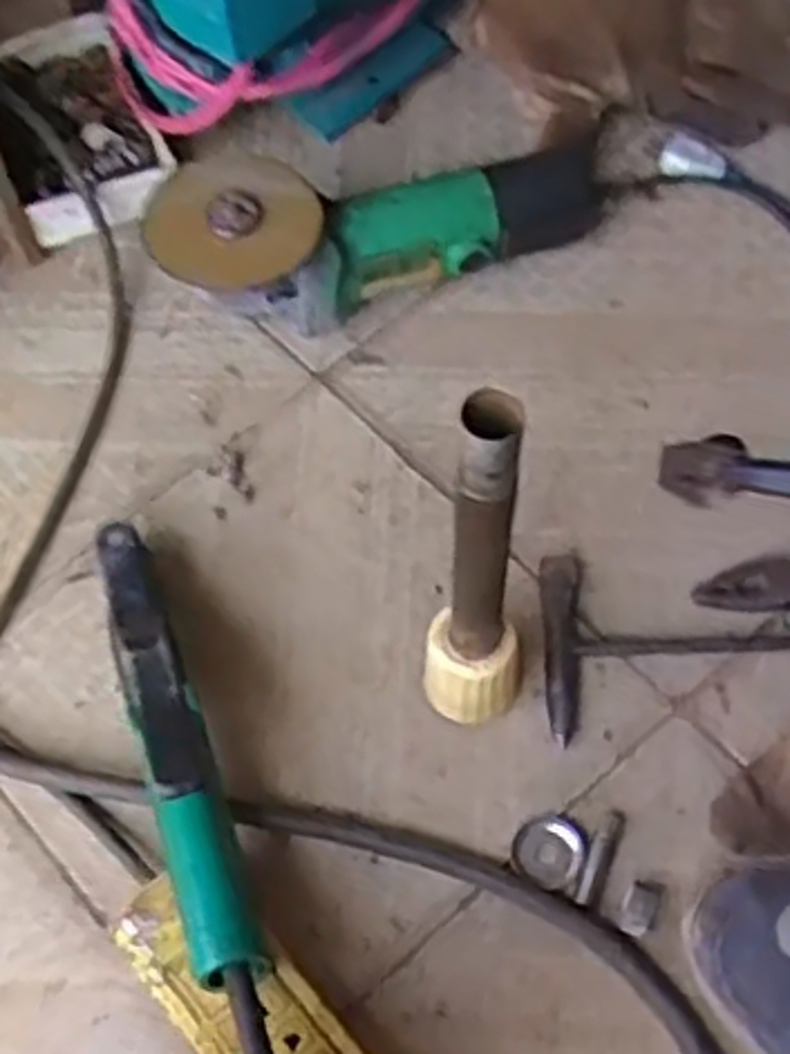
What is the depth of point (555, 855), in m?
0.618
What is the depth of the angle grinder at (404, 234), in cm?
75.9
